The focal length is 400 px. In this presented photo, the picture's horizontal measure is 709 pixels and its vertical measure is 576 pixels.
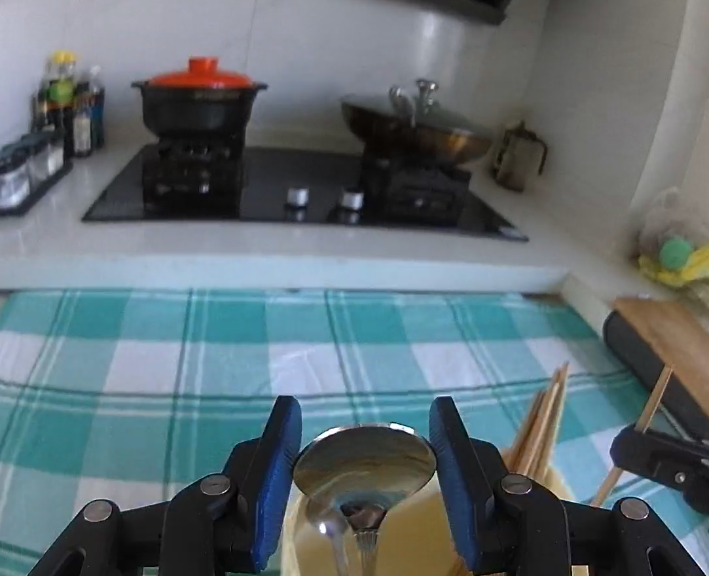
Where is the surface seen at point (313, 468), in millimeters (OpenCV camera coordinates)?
(-11, 48, 100)

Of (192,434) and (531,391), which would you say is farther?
(531,391)

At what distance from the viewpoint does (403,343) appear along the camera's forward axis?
48.3 centimetres

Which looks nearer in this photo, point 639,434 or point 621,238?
point 639,434

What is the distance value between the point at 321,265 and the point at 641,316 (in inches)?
19.28

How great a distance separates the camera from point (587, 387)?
466 millimetres

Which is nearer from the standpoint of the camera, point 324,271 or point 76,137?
point 324,271

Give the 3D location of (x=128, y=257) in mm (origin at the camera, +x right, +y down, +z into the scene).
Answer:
(-277, -40, 442)

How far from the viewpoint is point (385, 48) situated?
895 mm

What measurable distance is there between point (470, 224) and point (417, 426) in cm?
43.6

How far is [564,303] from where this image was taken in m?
0.647

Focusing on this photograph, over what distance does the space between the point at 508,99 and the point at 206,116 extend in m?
0.858

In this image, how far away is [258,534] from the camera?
0.215ft

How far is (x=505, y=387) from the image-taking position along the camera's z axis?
446mm

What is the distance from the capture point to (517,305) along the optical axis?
59.9 cm

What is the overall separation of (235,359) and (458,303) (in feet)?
1.063

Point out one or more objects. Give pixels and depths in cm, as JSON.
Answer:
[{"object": "polished steel spoon", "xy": [364, 465], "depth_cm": 10.0}]

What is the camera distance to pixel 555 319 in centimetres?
59.8
